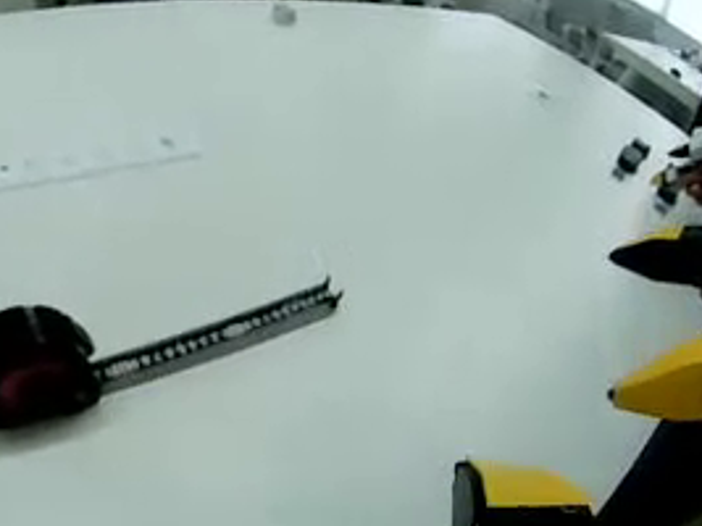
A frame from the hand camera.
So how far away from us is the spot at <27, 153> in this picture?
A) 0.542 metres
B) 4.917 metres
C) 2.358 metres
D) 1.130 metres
A

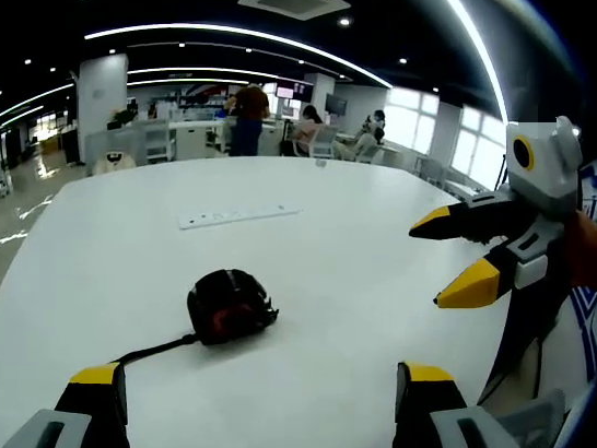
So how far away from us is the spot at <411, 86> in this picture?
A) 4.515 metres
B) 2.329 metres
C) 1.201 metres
A

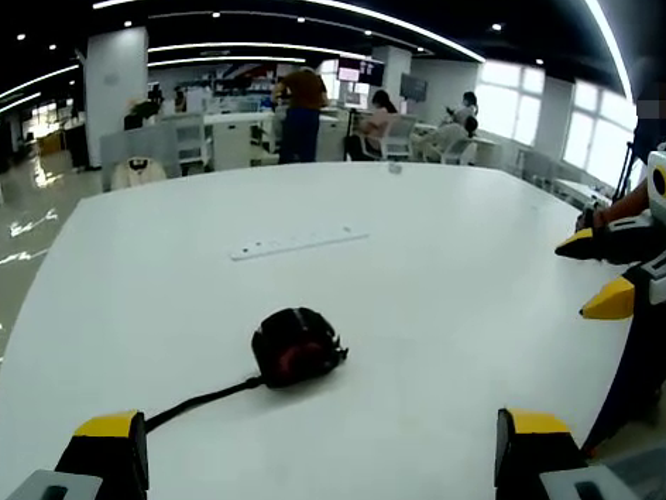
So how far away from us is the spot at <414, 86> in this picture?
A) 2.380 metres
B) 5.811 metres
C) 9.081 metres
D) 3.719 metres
D

